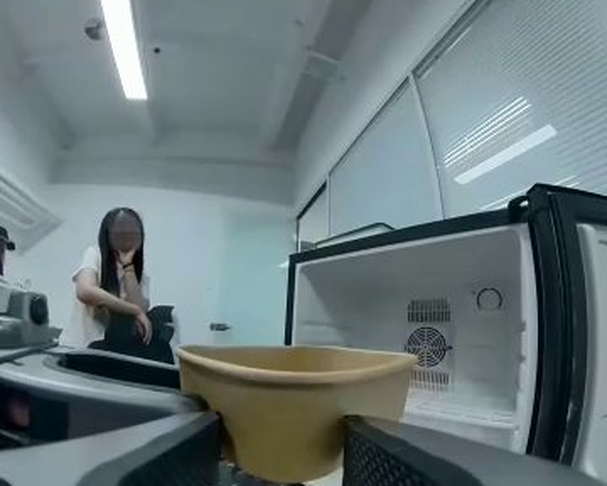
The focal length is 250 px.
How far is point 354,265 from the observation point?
455mm

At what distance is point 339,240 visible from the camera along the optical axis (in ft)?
1.532

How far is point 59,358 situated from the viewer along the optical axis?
3.69 inches

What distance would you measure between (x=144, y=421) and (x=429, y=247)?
37.0cm

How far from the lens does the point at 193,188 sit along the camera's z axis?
2.691 metres

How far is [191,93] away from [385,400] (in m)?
3.067

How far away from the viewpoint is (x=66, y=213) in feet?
6.954

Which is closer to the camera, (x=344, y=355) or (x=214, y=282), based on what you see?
(x=344, y=355)

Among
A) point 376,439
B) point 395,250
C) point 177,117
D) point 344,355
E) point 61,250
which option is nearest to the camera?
point 376,439

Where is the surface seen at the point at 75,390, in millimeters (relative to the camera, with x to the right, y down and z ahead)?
(-88, 52, 64)

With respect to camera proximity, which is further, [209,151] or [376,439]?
[209,151]

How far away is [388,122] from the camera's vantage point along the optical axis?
146.1cm

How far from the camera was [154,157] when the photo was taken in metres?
2.643

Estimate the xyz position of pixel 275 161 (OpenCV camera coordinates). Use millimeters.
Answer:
(-332, -1015, 3156)

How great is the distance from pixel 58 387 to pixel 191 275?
8.390ft

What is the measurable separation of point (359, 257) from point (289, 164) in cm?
298.0

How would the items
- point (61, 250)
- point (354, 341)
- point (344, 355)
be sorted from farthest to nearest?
point (61, 250)
point (354, 341)
point (344, 355)

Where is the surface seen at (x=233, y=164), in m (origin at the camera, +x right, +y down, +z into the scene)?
(-0.802, -0.937, 2.945)

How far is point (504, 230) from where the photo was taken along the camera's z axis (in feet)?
0.888

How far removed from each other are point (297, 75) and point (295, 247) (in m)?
1.702

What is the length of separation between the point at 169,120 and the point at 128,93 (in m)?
0.993

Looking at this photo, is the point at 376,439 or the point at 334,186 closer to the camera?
the point at 376,439

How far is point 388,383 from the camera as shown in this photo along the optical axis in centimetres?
9.8
